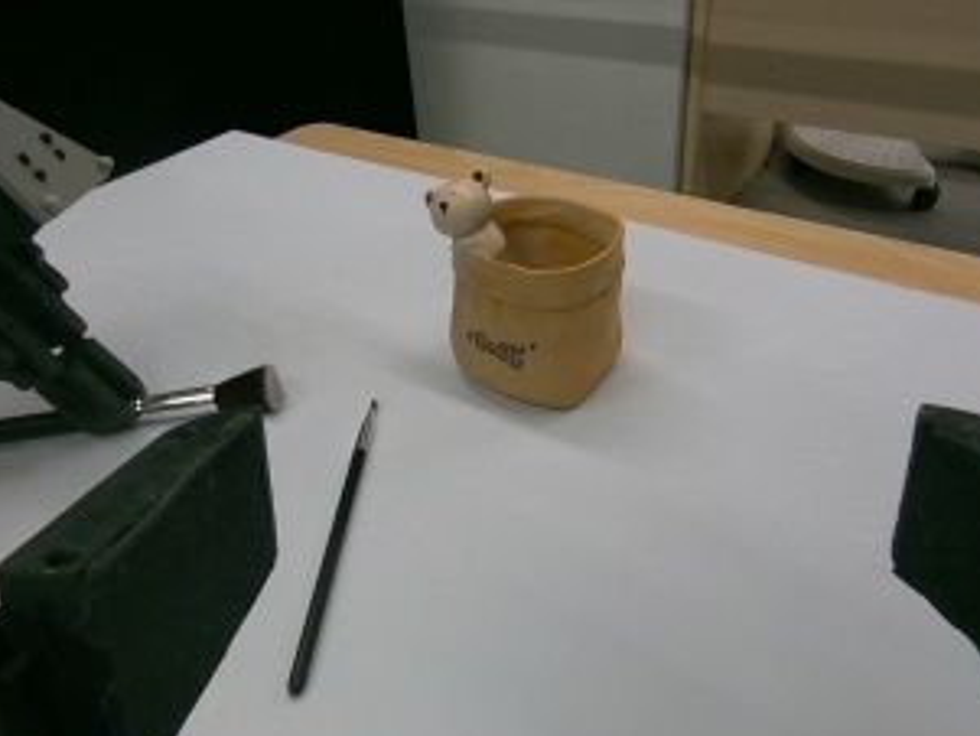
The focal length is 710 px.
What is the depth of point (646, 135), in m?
1.56
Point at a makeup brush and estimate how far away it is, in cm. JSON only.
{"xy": [255, 385], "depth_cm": 34.3}
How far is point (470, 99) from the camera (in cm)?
175.5
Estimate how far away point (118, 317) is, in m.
0.43
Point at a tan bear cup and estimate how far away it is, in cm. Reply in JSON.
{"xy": [538, 297], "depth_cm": 29.7}
